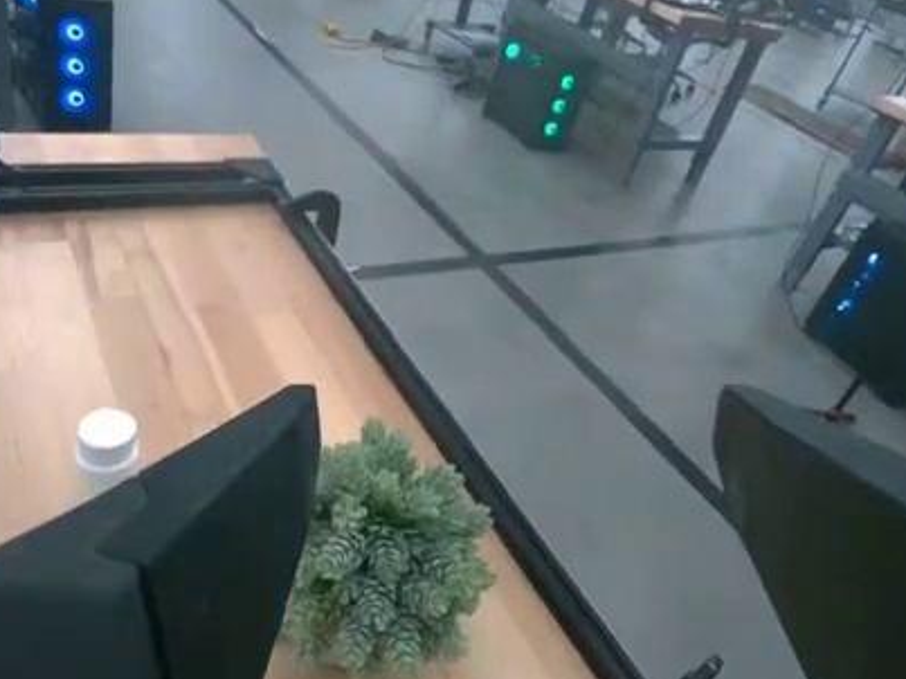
### To crop this photo so the bottle at pixel [109, 450] stays in but the green spiky plant is cut off, which side should I trim from, right or left?
right

### Would a line sliding down from the top of the photo reach the bottle at pixel [109, 450] before the green spiky plant?
yes

### For 'the gripper does not have the bottle at pixel [109, 450] on its ___ side' to be inaccurate in the camera view, which word goes in the blank, left or right?
left

